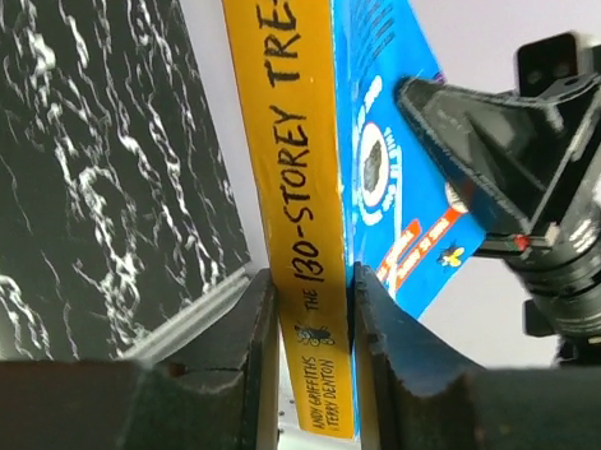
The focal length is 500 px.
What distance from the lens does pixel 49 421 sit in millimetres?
38

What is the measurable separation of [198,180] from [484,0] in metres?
0.46

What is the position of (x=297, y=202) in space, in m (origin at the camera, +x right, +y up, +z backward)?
(0.000, 0.005, -0.112)

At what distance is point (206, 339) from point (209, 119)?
28.60 inches

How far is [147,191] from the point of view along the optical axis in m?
0.65

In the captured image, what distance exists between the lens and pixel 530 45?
0.963 feet

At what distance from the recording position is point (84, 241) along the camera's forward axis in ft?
1.86

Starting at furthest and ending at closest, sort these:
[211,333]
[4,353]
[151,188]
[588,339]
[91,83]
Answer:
[151,188] → [91,83] → [4,353] → [588,339] → [211,333]

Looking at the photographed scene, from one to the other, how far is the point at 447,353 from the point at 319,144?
48 millimetres

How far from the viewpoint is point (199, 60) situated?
769 mm

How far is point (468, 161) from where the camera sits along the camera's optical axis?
20.0cm

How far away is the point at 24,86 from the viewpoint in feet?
1.71

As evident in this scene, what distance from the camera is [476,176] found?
0.20 meters

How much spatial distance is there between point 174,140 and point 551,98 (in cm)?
56.6

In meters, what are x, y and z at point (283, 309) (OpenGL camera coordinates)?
(-0.004, -0.022, -0.132)

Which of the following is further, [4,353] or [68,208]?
[68,208]

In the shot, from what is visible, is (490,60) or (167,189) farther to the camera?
(167,189)

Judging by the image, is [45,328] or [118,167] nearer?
[45,328]

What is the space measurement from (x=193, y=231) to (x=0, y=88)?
300 mm

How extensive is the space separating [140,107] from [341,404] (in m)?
0.59

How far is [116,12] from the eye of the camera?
2.081ft

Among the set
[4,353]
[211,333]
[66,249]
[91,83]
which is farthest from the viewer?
[91,83]

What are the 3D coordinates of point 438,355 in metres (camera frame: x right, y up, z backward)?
(0.023, -0.021, -0.080)
